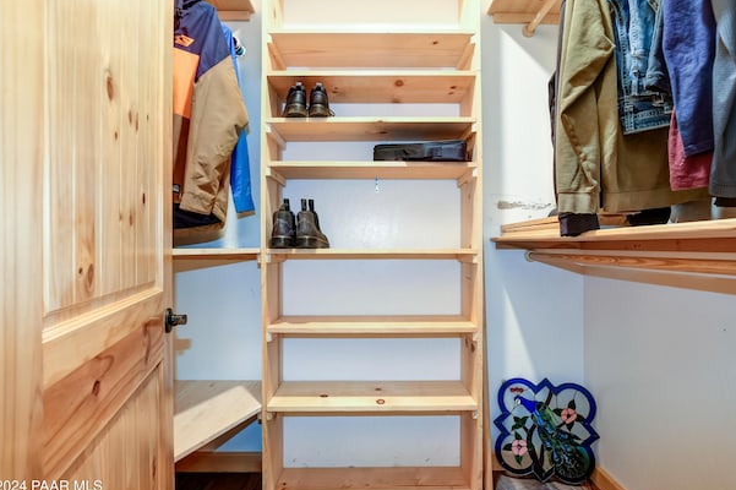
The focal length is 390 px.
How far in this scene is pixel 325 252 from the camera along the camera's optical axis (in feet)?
4.80

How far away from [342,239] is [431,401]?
30.3 inches

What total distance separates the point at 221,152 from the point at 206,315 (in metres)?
0.79

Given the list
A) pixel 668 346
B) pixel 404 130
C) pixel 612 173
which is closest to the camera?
pixel 612 173

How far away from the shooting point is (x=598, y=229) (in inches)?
39.0

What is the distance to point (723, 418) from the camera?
1.09 metres

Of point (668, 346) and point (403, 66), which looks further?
point (403, 66)

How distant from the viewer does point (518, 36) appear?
1812 millimetres

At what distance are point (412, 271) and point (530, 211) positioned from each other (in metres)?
0.61

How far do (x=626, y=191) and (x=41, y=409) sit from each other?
116cm

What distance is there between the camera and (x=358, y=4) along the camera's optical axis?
1.80 metres

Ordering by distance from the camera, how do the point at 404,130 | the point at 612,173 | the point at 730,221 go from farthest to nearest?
1. the point at 404,130
2. the point at 612,173
3. the point at 730,221

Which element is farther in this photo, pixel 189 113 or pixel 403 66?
pixel 403 66

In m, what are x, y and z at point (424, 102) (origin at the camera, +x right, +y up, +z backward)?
(0.25, 0.64, -1.76)

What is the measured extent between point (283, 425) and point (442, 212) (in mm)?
1192

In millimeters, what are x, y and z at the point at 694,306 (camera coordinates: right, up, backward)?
(997, -188, -1183)

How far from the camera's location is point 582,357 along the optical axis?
1791mm

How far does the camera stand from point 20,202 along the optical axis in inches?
16.3

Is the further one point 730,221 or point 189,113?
point 189,113

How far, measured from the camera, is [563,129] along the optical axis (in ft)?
3.19

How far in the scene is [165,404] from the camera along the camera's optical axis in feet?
2.93

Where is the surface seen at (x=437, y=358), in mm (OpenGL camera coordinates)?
(316, -512, -1771)

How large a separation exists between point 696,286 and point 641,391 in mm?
466
